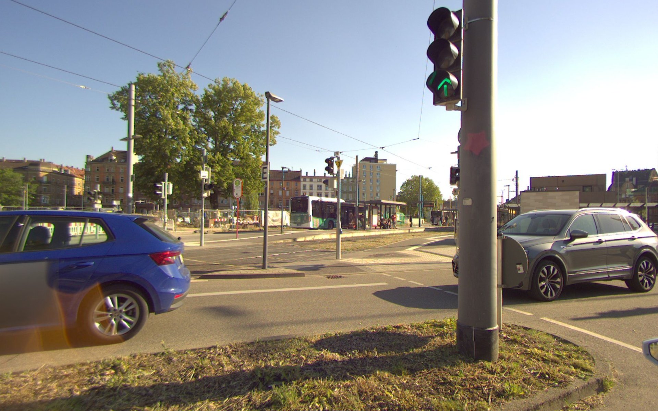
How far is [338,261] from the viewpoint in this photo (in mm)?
10767

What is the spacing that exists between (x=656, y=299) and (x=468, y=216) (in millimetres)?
5489

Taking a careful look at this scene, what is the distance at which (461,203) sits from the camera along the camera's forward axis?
3.22 metres

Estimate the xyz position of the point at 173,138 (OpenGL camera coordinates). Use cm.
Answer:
(-1935, 820, -4127)

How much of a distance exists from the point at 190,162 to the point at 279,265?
4044cm

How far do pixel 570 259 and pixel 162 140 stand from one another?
42415 millimetres

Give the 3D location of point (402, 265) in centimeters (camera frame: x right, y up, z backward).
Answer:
(216, -168, -1020)

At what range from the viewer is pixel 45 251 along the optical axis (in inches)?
139

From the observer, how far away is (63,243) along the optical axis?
145 inches

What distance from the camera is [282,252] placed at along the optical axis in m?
13.3

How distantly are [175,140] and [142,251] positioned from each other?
42.0 meters

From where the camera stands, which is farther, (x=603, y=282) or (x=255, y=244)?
(x=255, y=244)

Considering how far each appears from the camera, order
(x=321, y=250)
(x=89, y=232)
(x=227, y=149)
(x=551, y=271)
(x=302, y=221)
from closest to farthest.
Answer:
1. (x=89, y=232)
2. (x=551, y=271)
3. (x=321, y=250)
4. (x=302, y=221)
5. (x=227, y=149)

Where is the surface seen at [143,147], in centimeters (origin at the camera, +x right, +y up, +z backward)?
(-2342, 727, -4205)

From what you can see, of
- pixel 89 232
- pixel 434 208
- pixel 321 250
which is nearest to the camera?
pixel 89 232

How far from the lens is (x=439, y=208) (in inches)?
2576

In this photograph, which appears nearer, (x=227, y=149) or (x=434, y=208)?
(x=227, y=149)

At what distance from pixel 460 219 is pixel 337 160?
8856mm

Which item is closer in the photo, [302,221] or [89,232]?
[89,232]

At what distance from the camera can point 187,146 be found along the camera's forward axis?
4153 cm

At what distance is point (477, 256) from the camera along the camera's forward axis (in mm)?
3139

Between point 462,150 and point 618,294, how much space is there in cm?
565

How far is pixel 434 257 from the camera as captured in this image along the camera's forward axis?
12155 millimetres
